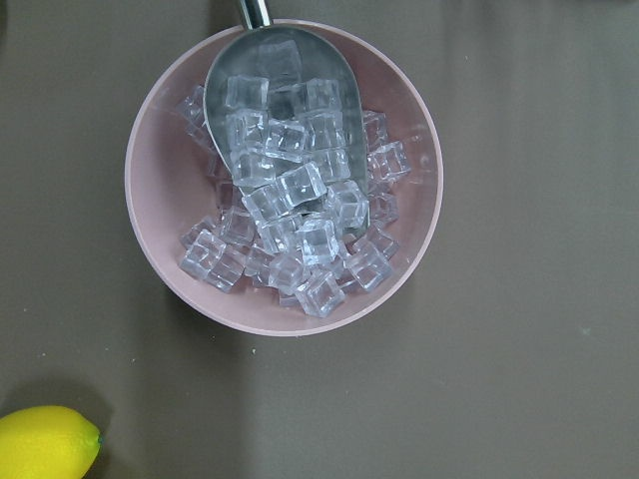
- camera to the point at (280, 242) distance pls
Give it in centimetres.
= 30.1
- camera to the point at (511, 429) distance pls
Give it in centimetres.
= 38.5
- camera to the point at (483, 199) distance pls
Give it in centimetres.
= 38.8
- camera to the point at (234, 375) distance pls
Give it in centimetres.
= 38.0
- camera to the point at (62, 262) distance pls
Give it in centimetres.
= 37.7
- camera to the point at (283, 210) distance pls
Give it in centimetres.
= 29.8
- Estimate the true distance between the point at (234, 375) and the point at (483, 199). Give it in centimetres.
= 25.4
